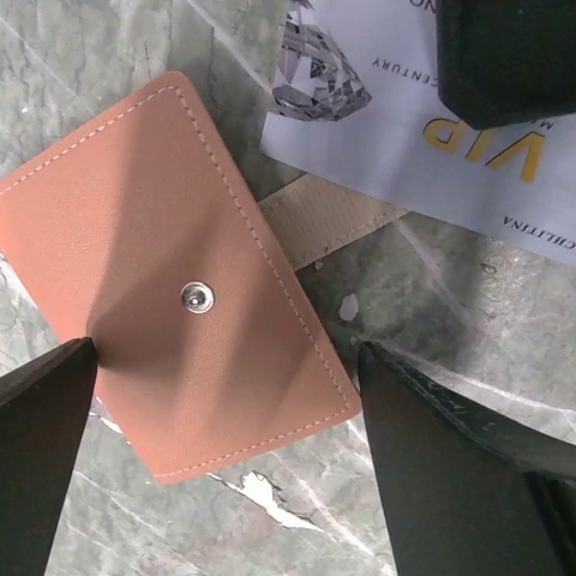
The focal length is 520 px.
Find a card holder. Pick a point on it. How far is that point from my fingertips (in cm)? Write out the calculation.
Where the fingertips would meet: pixel (225, 352), depth ≈ 14.9 cm
Card holder: pixel (123, 221), depth ≈ 13.5 cm
Ahead = object depth − fingertip depth = 13.5 − 14.9 = -1.4 cm
Right of the fingertips ≈ -2.6 cm
Down from the fingertips ≈ -3.6 cm
Total distance = √(ahead² + right² + down²) = √((-1.4)² + (-2.6)² + (-3.6)²) = 4.7 cm
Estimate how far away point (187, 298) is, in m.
0.140
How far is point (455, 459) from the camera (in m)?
0.080
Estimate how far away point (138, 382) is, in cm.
15.3
